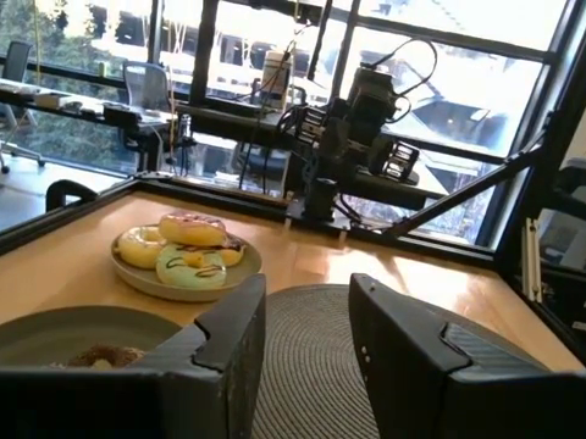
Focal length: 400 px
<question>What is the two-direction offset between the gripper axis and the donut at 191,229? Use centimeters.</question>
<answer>It's 11.3 centimeters left and 11.5 centimeters down in the gripper's frame.</answer>
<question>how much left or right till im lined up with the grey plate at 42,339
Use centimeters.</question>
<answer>Maybe 20.8 centimeters left.</answer>
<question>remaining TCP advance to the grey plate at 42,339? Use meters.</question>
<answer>Close to 0.181 meters.</answer>
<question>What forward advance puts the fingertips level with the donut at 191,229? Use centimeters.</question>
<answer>About 35.2 centimeters.</answer>
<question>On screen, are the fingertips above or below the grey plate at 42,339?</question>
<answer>The fingertips appear above the grey plate at 42,339 in the picture.</answer>
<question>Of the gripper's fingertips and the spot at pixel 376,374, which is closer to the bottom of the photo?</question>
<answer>The spot at pixel 376,374 is nearer the bottom of the photo than the gripper's fingertips.</answer>
